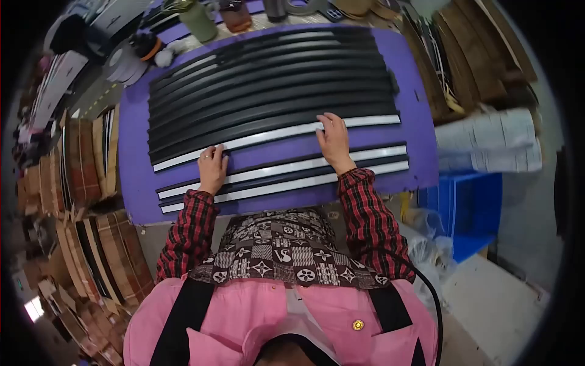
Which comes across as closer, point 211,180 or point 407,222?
point 211,180

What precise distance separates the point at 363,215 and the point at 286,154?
261mm

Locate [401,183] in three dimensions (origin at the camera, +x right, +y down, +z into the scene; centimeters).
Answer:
(36.1, -2.8, 48.6)

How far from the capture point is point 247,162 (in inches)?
20.13

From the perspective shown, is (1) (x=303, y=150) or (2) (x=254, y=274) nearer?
(2) (x=254, y=274)

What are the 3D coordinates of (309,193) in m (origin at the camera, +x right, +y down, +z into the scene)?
(0.072, 0.000, 0.514)

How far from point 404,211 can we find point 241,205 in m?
1.235

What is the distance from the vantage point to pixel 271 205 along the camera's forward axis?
532 mm

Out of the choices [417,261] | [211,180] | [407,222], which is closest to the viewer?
[211,180]

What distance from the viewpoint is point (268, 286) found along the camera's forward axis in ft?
0.645

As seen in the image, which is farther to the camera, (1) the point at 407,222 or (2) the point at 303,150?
(1) the point at 407,222

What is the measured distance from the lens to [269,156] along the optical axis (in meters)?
0.502

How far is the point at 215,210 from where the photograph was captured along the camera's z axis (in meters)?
0.424

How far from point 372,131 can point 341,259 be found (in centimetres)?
38.7

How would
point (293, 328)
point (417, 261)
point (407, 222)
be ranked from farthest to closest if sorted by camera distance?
point (407, 222), point (417, 261), point (293, 328)

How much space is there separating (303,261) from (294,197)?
309 mm

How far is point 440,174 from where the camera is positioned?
0.868 metres

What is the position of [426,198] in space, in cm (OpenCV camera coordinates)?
(102.3, 4.2, 104.9)

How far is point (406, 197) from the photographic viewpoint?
46.53 inches

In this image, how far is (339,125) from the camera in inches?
14.90

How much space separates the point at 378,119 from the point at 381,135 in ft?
0.146

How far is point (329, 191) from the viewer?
1.673 ft

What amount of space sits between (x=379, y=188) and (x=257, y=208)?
366 mm
